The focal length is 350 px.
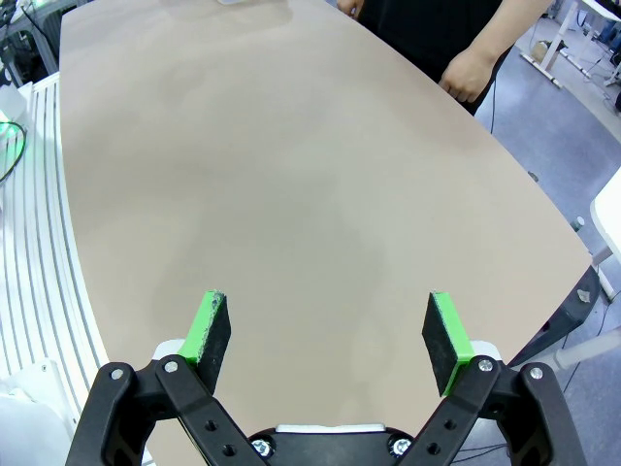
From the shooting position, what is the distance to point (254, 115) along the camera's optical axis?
46.4 cm

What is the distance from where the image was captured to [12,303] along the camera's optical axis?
1.436 feet

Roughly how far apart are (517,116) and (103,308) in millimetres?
2501

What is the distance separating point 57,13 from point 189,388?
8.231 ft

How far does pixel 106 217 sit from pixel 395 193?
0.353m

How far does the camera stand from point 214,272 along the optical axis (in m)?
0.351

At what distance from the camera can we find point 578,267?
39.3 cm

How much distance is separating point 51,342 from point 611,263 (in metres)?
2.357

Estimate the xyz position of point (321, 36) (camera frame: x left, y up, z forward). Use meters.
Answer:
(-0.018, 0.387, 0.587)

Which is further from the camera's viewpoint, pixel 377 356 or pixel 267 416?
pixel 377 356

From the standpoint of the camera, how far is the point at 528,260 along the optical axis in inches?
15.34

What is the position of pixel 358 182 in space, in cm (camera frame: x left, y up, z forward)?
(-5.7, 7.2, 42.1)

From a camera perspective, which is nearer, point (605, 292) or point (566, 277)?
point (566, 277)

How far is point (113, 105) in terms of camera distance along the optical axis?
463mm

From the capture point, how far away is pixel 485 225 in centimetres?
40.8

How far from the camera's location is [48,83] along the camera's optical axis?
0.722 metres

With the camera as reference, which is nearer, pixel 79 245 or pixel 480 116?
pixel 79 245

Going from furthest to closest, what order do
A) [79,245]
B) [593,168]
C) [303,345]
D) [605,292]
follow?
[593,168], [605,292], [79,245], [303,345]

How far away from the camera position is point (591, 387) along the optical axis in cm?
113.7

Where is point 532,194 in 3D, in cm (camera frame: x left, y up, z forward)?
(-32.4, 6.8, 44.4)

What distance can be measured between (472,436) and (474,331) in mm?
1004

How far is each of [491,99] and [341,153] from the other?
2156mm

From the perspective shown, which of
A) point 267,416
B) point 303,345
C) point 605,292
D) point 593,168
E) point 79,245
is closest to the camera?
point 267,416
